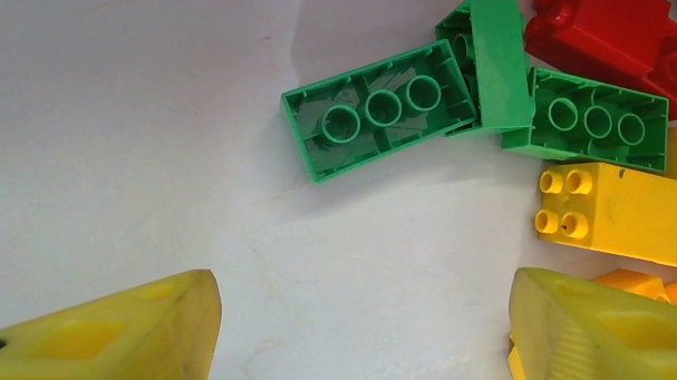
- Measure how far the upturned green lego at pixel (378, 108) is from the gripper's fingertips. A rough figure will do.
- Around 8 cm to the upturned green lego at pixel (378, 108).
